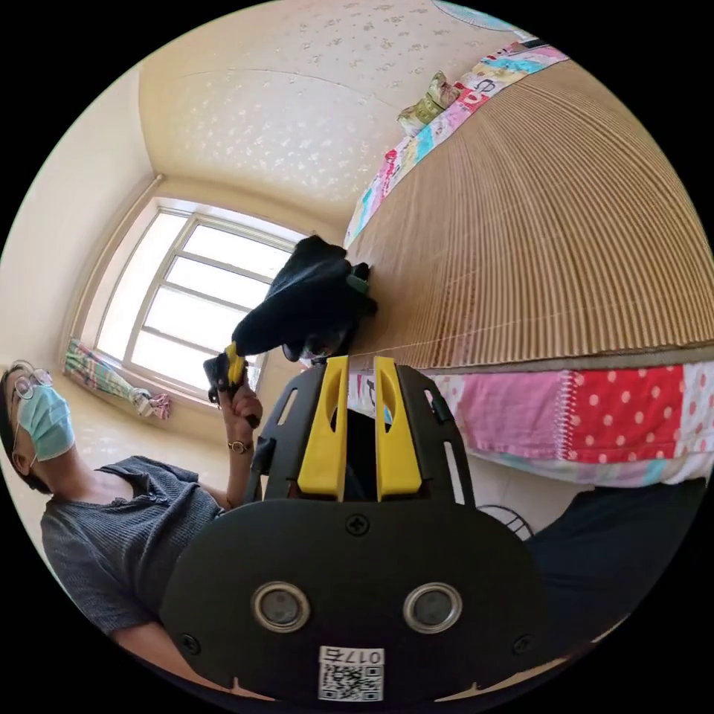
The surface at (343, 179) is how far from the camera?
1.36 metres
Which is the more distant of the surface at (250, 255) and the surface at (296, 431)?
The surface at (250, 255)
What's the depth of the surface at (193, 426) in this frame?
1.35 metres
